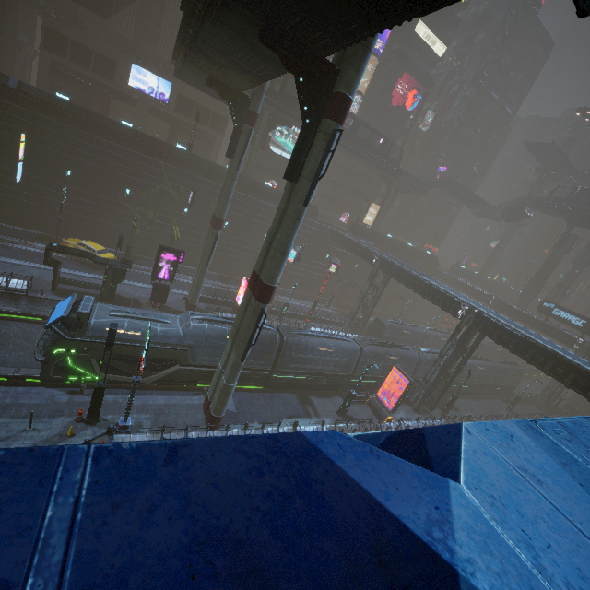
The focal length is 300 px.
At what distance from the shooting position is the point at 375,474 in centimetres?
109

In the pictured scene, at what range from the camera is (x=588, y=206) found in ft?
156

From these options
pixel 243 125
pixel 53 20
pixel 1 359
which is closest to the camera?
pixel 1 359

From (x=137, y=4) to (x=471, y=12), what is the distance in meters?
62.5

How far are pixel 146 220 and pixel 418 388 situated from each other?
36.9 metres

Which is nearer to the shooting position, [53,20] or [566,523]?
[566,523]

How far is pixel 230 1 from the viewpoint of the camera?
11.0m

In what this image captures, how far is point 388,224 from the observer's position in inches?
2648

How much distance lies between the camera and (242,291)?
40.9m

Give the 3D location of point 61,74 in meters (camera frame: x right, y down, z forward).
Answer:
(-30.70, -29.00, 38.75)

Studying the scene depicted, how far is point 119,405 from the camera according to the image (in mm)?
17344

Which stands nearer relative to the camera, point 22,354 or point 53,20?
point 22,354

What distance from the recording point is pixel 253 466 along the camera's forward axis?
0.92 metres

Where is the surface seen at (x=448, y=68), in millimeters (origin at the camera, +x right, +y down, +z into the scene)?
(31853, -46966, 61219)

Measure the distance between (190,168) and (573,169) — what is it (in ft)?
257

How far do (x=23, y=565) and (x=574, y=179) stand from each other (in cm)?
9476

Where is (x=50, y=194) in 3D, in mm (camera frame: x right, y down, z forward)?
(-26550, -10950, 32000)

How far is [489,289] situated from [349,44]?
7826 cm

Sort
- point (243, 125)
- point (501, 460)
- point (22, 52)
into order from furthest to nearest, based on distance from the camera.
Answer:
1. point (22, 52)
2. point (243, 125)
3. point (501, 460)

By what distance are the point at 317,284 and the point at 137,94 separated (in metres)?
39.1

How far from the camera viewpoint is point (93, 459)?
758 millimetres

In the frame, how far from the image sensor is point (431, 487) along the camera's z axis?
1.14 meters

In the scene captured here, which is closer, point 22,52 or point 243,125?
point 243,125
